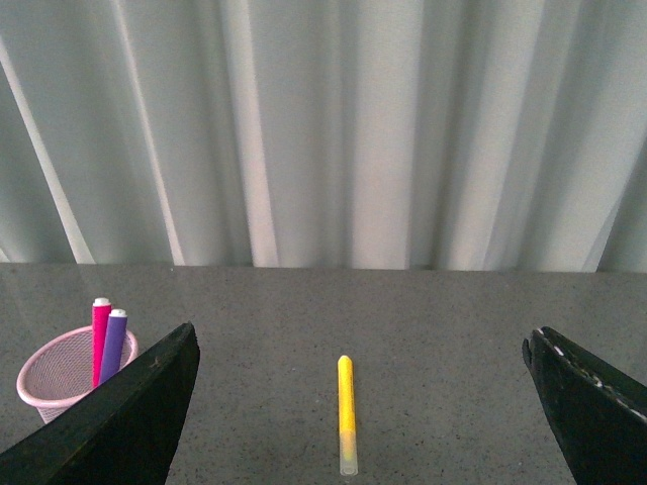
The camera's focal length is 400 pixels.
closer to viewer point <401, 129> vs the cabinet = can't see any cabinet
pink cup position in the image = <56, 380>
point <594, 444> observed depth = 7.7 centimeters
